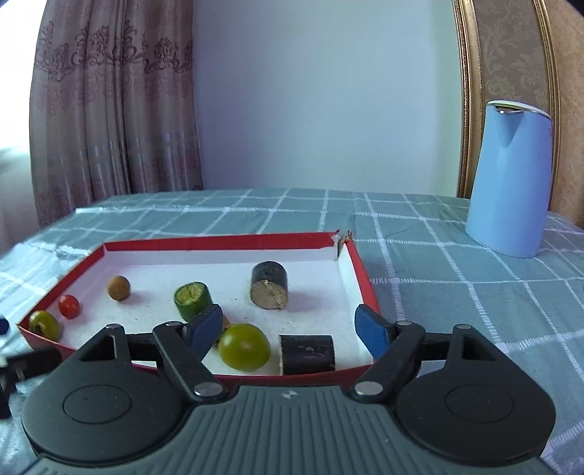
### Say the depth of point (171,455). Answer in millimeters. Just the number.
35

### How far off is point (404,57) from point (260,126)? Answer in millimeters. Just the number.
704

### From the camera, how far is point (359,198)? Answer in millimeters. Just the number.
574

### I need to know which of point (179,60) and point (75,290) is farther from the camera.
point (179,60)

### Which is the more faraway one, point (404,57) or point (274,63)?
point (274,63)

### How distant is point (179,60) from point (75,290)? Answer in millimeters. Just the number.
1359

